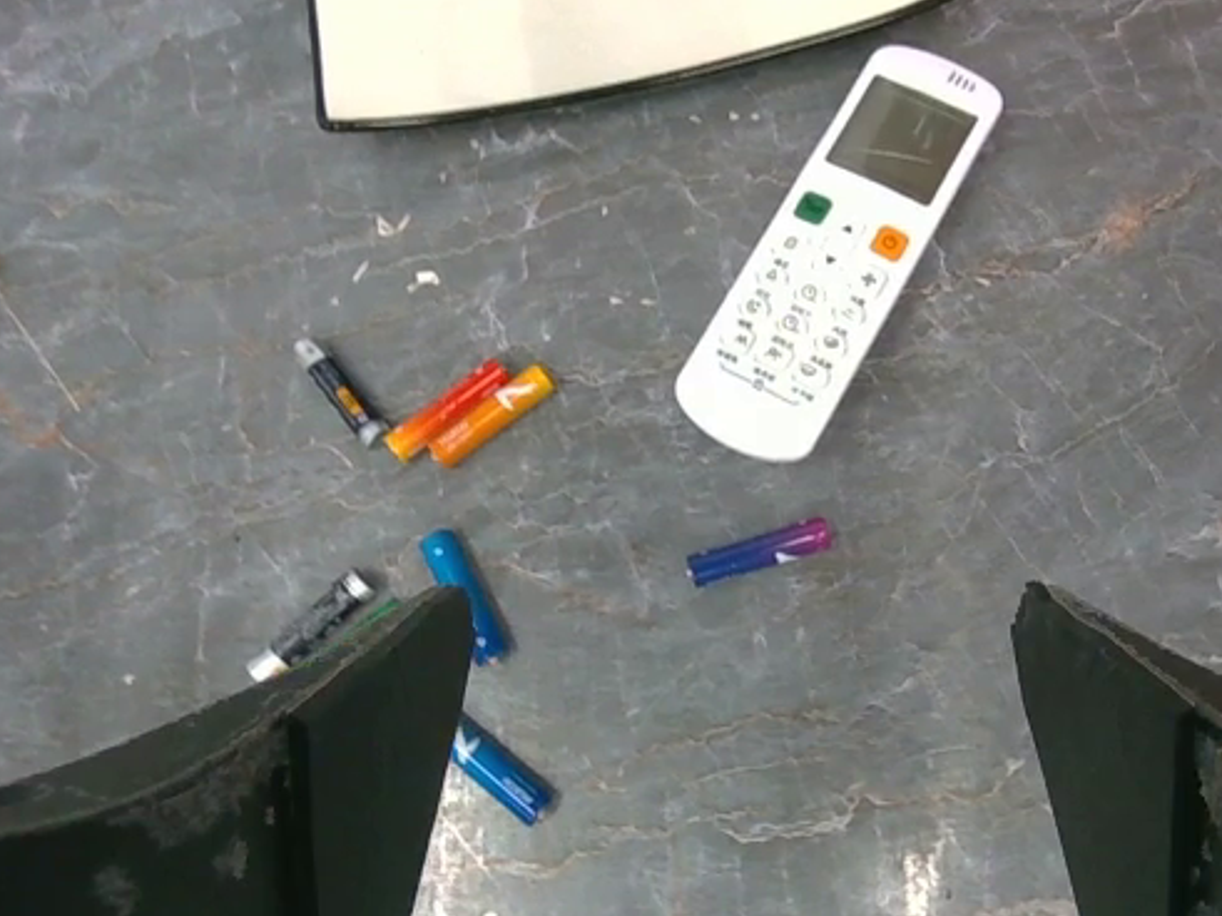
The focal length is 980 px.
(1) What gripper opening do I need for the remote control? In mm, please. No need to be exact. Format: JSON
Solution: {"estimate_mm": 46}
